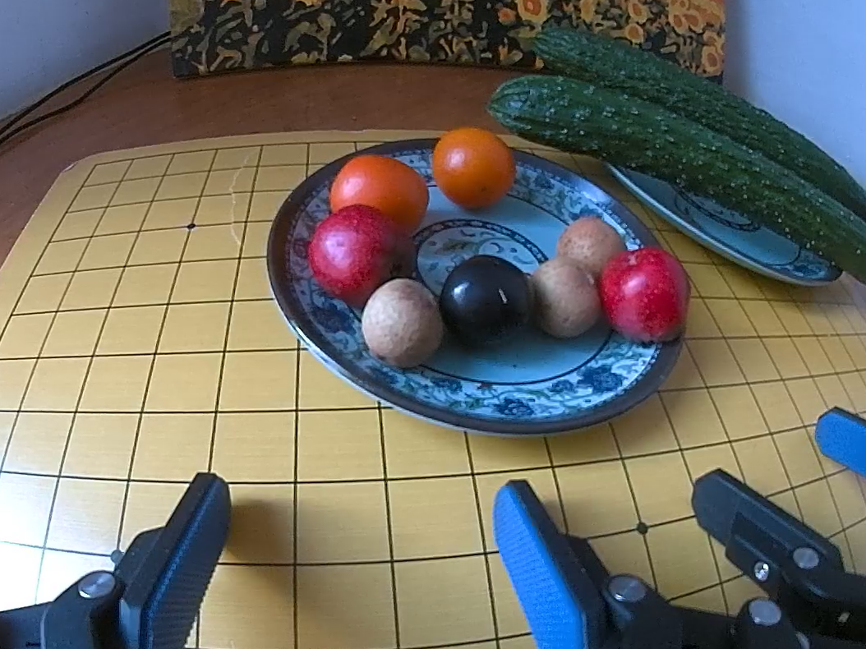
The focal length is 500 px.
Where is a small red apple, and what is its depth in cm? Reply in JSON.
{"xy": [360, 249], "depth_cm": 14.1}
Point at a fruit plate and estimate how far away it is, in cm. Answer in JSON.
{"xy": [533, 386], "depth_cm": 14.3}
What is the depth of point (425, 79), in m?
0.314
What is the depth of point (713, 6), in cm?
29.8
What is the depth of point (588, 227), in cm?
15.7
